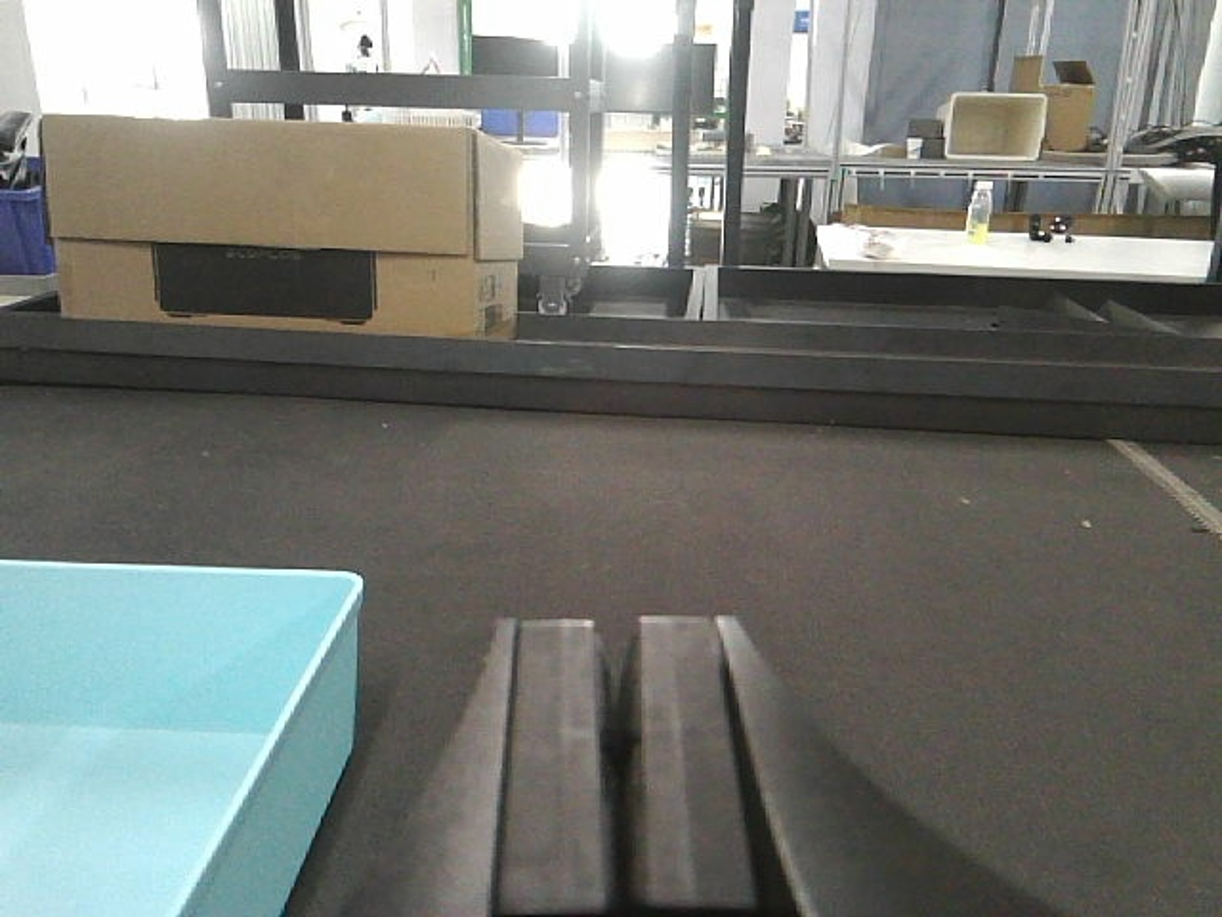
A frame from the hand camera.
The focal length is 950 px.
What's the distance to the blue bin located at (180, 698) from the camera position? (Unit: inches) around 20.7 in
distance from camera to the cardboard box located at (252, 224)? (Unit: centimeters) around 101.4 cm
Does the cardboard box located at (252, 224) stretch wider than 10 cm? yes
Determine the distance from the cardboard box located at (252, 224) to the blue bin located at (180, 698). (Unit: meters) around 0.628 m
